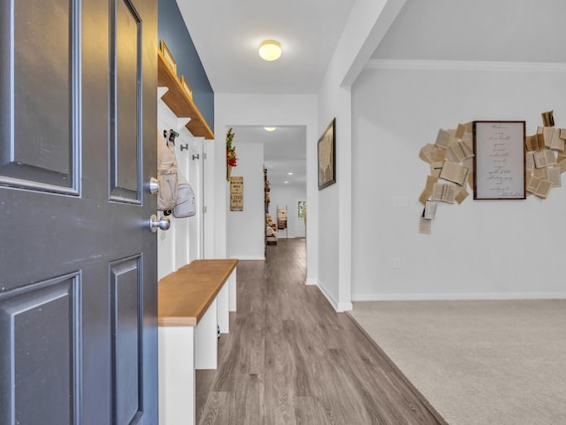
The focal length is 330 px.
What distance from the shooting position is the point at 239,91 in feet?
13.7

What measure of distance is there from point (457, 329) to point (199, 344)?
1899 mm

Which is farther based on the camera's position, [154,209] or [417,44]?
[417,44]

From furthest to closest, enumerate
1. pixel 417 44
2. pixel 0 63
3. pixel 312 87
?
pixel 312 87 → pixel 417 44 → pixel 0 63

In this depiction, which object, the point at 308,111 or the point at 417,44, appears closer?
the point at 417,44

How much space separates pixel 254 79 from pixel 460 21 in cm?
210

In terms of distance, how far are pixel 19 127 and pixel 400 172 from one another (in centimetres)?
333

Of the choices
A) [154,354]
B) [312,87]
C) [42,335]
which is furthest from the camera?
[312,87]

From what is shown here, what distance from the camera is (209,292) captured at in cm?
166

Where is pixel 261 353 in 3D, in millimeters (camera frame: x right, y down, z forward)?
(-140, 891, 2051)

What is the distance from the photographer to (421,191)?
339cm

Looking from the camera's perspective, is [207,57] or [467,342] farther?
[207,57]

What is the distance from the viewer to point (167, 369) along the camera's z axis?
1.21 meters

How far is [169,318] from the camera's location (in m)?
1.21

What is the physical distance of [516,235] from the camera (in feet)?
11.4

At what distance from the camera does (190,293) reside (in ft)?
5.34

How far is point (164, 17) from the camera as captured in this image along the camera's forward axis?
2.16 meters

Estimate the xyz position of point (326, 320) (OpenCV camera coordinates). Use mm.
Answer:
(360, 899, 2713)

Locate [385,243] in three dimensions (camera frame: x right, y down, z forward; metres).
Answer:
(1.05, 0.32, 3.38)

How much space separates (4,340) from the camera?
0.45 meters

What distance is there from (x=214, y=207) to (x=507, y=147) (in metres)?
3.38

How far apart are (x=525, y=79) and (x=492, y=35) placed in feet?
2.92

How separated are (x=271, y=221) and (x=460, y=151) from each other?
7.96 m
